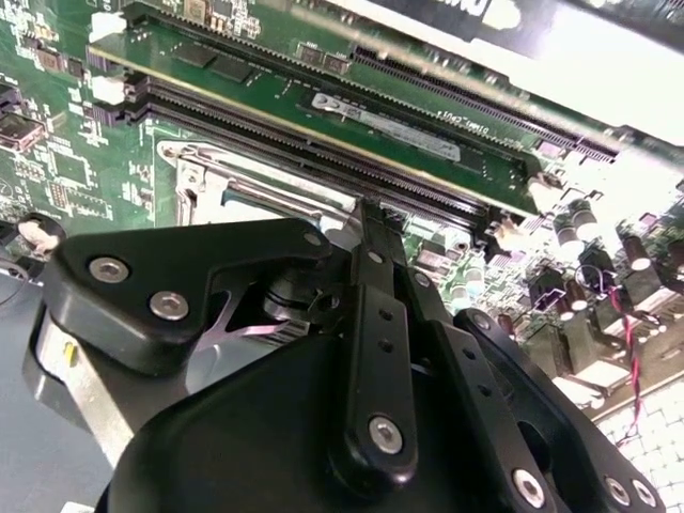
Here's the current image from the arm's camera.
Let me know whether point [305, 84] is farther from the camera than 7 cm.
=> yep
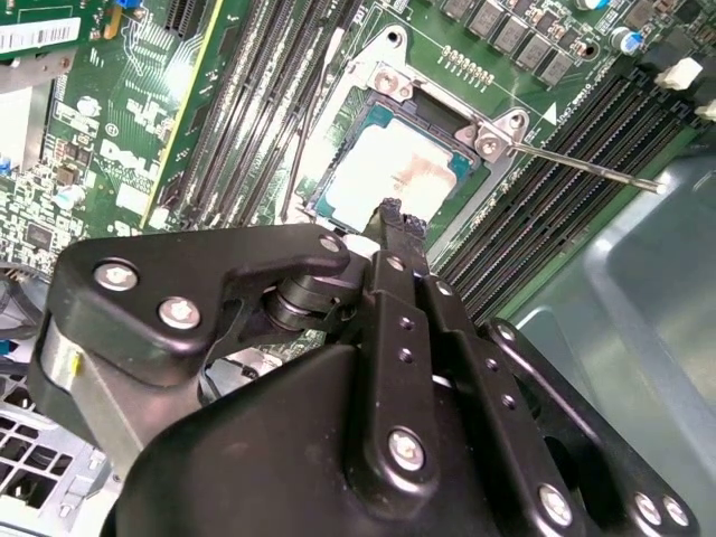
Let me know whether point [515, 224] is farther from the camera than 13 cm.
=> yep
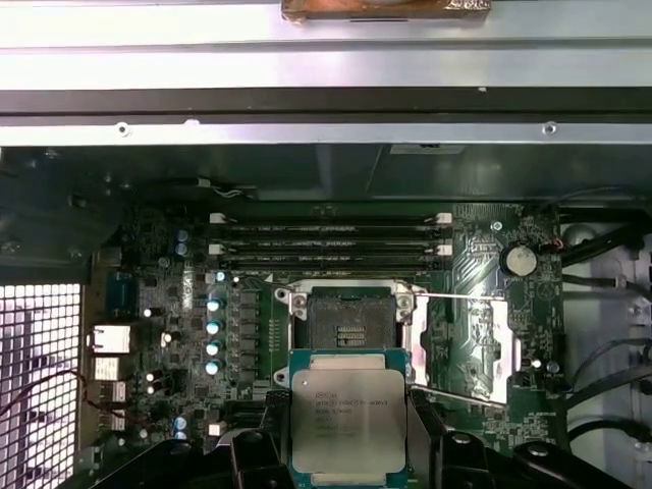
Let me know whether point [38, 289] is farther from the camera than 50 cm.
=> nope
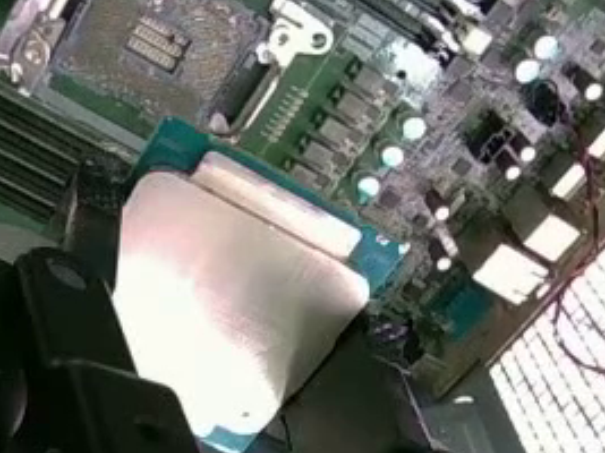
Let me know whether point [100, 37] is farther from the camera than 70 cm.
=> nope
